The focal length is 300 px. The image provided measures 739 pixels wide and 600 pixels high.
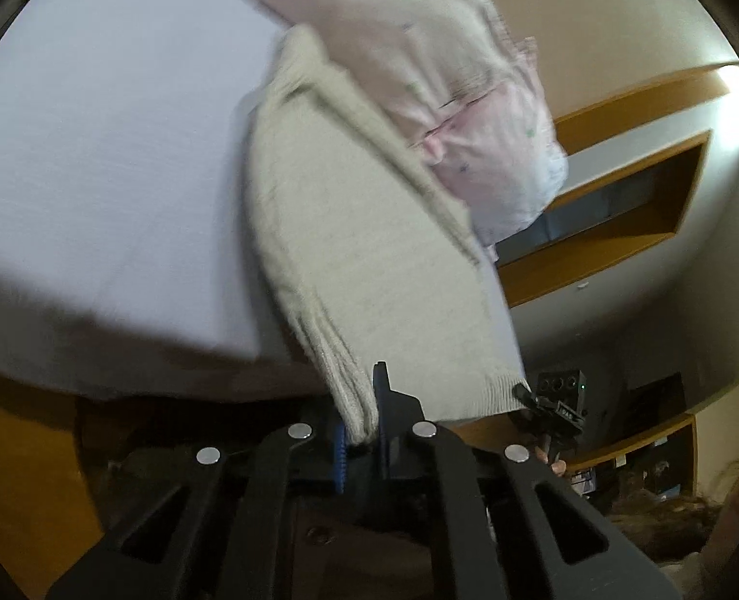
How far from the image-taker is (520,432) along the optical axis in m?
0.375

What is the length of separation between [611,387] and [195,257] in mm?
5497

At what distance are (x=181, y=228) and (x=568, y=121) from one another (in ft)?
3.063

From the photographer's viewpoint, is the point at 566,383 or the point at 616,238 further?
the point at 616,238

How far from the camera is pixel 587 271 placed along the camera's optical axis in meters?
1.663

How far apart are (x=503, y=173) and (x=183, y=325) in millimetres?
656

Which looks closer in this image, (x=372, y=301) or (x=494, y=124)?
(x=372, y=301)

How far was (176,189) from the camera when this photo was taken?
10.6cm

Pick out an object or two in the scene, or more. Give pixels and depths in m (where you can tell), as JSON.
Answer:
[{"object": "pink patterned garment", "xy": [484, 128], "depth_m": 0.500}, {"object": "cream knit garment", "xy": [363, 234], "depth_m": 0.230}, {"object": "white table", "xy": [98, 176]}]

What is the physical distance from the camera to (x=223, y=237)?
121 millimetres

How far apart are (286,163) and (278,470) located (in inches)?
7.11

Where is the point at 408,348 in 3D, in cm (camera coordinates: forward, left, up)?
(22.4, -3.0, -3.7)

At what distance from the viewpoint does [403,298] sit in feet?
0.804

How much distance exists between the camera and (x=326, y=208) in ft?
0.660

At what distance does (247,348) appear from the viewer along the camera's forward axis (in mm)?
113

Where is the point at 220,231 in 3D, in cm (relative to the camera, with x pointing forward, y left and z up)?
(12.1, 6.7, 3.1)

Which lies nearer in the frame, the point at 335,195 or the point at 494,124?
the point at 335,195

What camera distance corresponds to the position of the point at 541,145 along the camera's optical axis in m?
0.539
